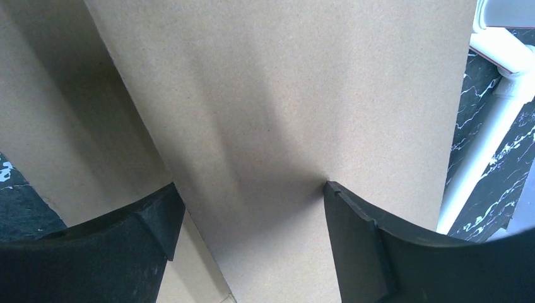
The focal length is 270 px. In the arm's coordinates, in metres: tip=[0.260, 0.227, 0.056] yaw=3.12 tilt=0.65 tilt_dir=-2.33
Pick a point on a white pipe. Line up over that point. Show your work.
White pipe: pixel (504, 50)
Going straight down, the gripper lands at: (253, 186)
Gap right in the picture: about 0.257 m
Gap up in the picture: about 0.065 m
Picture right, in the arm's axes = (cos(yaw), sin(yaw)) = (cos(3.12), sin(3.12)) = (-1.000, 0.022)
Picture up, in the arm's axes = (-sin(yaw), cos(yaw)) = (-0.022, -1.000)
Move = gap right * picture right + gap up * picture up = 0.257 * (-1.000, 0.022) + 0.065 * (-0.022, -1.000) = (-0.258, -0.059) m
New position = tip + move = (0.260, 0.227) + (-0.258, -0.059) = (0.002, 0.168) m
Distance to move = sqrt((-0.258)^2 + (-0.059)^2) = 0.265 m
Lined up to begin with (within 0.02 m)? 0.265 >= 0.02, so no
